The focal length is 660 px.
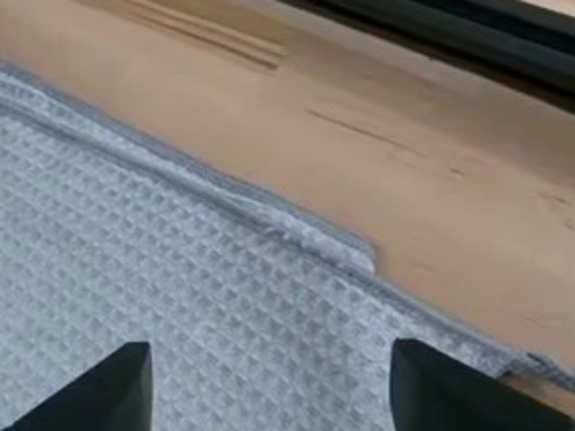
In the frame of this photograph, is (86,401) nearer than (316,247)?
Yes

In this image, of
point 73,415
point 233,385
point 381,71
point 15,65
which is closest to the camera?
point 73,415

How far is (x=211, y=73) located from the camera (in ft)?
0.880

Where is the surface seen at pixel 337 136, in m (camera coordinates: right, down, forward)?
(0.017, -0.028, 0.246)

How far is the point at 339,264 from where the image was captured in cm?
23.0

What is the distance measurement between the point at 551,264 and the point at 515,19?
0.082 m

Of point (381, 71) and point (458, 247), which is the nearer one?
point (458, 247)

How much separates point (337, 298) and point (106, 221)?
9.8cm

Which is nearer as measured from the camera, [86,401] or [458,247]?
[86,401]

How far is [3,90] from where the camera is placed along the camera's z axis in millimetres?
289

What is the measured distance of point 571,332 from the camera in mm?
207

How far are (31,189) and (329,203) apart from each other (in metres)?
0.128

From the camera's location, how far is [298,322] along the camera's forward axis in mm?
226

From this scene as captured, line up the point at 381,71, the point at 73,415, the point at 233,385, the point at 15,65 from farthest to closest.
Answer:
the point at 15,65, the point at 381,71, the point at 233,385, the point at 73,415

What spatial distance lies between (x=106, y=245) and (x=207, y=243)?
0.140 feet

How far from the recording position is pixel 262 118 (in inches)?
10.08

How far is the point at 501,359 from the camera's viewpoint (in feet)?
0.686

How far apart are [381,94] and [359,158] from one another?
0.086ft

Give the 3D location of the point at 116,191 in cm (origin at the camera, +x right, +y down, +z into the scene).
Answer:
(-6.9, -1.0, 26.0)

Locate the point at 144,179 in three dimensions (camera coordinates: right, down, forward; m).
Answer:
(-0.057, -0.014, 0.259)

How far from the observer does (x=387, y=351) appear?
0.711ft

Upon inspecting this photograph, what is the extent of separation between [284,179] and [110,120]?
8.2cm

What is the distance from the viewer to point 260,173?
0.816 ft
